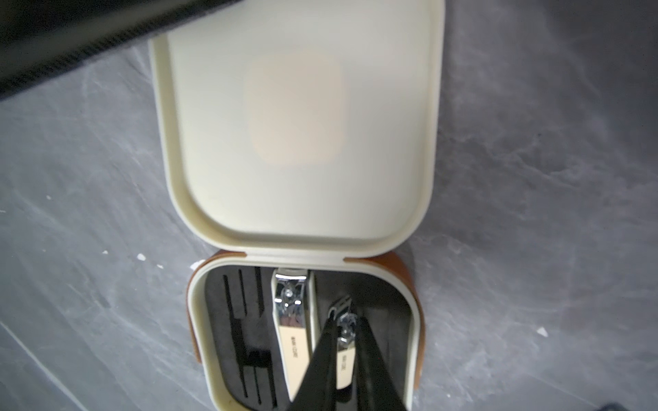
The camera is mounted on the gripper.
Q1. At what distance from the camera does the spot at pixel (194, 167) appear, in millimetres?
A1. approx. 103 millimetres

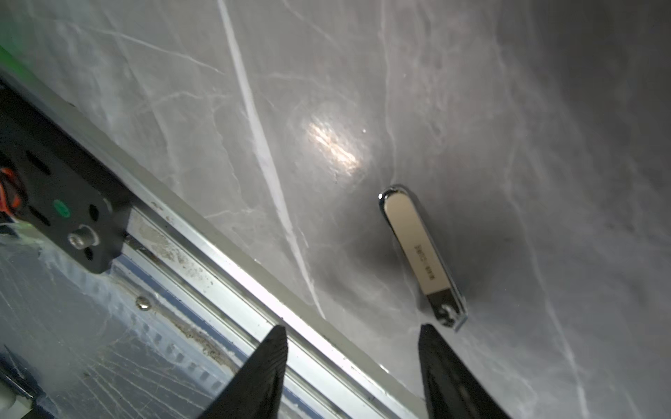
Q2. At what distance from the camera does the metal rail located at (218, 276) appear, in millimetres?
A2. approx. 131 millimetres

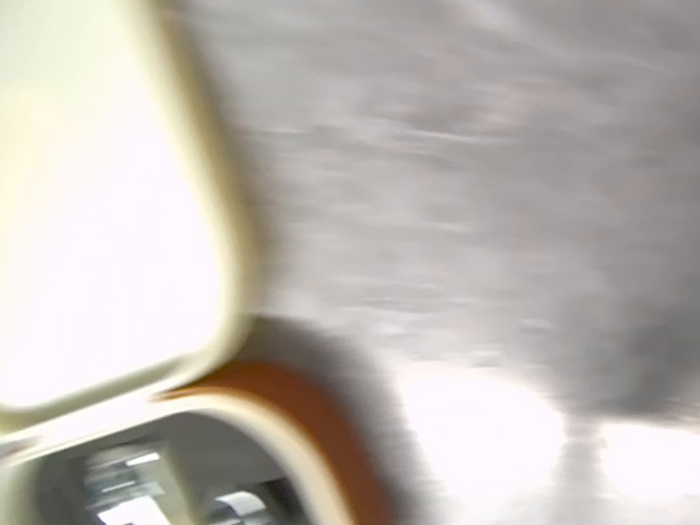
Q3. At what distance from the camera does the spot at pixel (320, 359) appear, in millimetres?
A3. approx. 142 millimetres

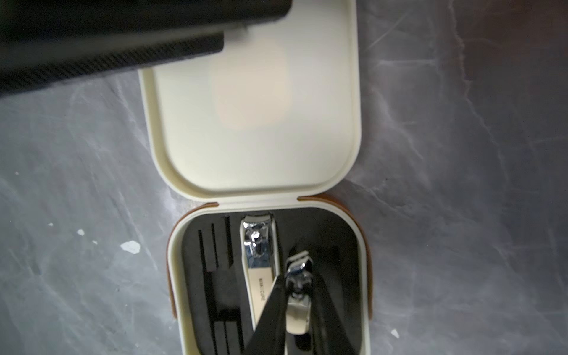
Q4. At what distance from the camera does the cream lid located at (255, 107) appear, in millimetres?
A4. approx. 104 millimetres

